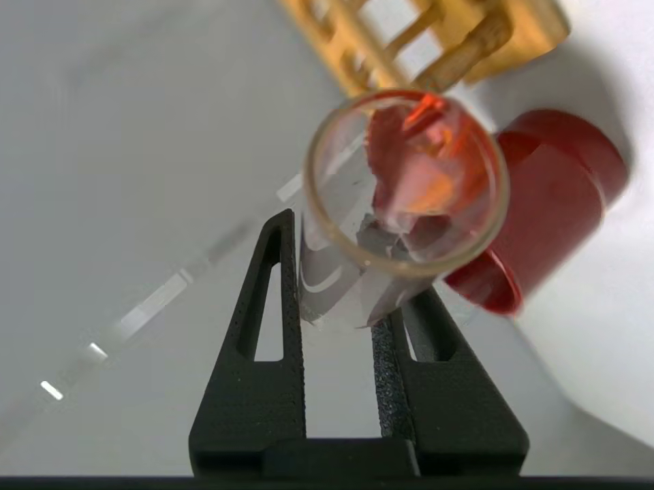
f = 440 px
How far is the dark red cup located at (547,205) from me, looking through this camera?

About 21.7 centimetres.

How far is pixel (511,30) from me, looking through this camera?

About 20.9 centimetres.

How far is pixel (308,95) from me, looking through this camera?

About 39.7 centimetres.

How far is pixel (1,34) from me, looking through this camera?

About 31.6 centimetres.

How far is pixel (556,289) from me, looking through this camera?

About 37.3 centimetres.

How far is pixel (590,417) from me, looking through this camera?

About 53.8 centimetres.

